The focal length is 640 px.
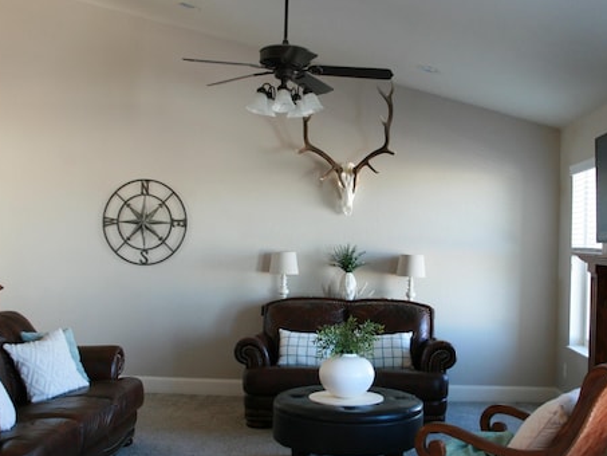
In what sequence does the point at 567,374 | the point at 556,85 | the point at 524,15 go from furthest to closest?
the point at 567,374 > the point at 556,85 > the point at 524,15

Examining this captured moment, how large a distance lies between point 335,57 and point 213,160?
4.93 feet

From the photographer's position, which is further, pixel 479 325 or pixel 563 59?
pixel 479 325

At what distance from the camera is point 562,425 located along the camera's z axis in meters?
2.65

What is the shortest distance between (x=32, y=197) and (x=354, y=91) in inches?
126

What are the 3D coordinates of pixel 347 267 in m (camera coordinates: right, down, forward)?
(0.40, 0.36, 5.72)

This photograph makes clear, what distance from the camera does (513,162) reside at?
5.79 metres

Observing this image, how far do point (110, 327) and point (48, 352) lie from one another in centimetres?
214

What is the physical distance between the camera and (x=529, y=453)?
2.61 m

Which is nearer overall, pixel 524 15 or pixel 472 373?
pixel 524 15

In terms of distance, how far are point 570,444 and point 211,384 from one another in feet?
13.1

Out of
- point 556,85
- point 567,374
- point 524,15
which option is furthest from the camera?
point 567,374

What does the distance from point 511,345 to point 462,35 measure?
3018 mm

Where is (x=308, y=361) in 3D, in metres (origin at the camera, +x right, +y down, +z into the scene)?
(0.05, 1.08, 5.16)

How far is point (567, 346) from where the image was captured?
5375mm

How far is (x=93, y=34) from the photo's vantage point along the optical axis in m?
6.20

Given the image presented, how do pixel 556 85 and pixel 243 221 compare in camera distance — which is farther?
pixel 243 221

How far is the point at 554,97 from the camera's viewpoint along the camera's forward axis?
4.77 meters

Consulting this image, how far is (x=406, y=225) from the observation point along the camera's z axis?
5.89m

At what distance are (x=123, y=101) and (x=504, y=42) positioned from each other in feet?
12.1

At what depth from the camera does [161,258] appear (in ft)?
19.9

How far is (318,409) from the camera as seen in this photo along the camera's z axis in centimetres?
365

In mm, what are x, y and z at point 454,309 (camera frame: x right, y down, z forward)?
(1405, 752, 5818)
